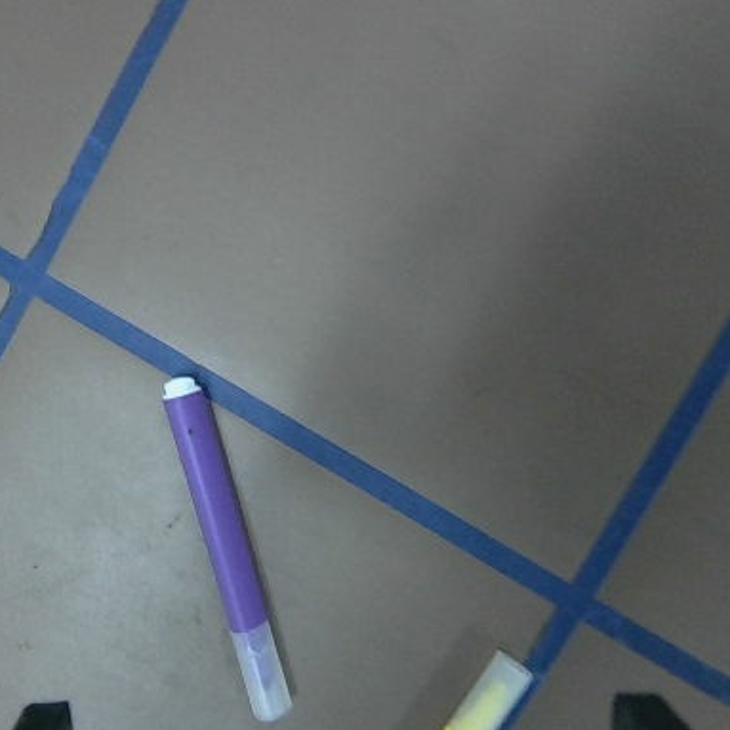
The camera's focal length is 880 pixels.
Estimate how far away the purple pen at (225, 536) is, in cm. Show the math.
Actual size ≈ 13.8 cm
Opposite edges: (179, 376), (278, 718)
Apparent size = √((278 − 179)² + (718 − 376)²) = 356 px
Distance = focal length × actual size ÷ apparent size = 880 × 13.8 ÷ 356 = 34.1 cm
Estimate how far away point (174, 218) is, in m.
0.336
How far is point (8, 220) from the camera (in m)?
0.341
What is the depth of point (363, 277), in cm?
33.2
